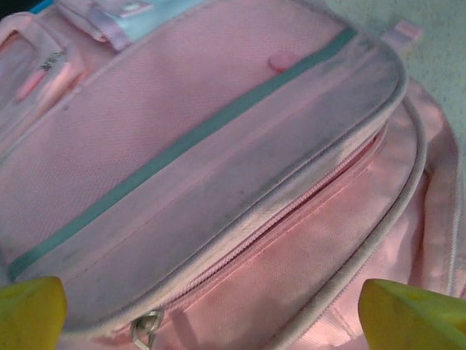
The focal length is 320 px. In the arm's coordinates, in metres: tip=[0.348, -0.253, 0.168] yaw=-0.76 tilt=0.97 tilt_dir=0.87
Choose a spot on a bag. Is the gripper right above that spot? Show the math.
Bag: pixel (215, 156)
Where the gripper would land: (219, 311)
Offset right in the picture: about 0.000 m
Offset up in the picture: about 0.064 m
Picture right, in the arm's axes = (cos(yaw), sin(yaw)) = (cos(-0.76), sin(-0.76)) = (0.725, -0.689)
Picture up, in the arm's axes = (-sin(yaw), cos(yaw)) = (0.689, 0.725)
Move = offset right * picture right + offset up * picture up = 0.000 * (0.725, -0.689) + 0.064 * (0.689, 0.725) = (0.044, 0.046) m
Goal = tip + move = (0.348, -0.253) + (0.044, 0.046) = (0.392, -0.207) m
Length of the move = sqrt(0.044^2 + 0.046^2) = 0.064 m
Lined up (within 0.02 m)? 0.064 >= 0.02, so no
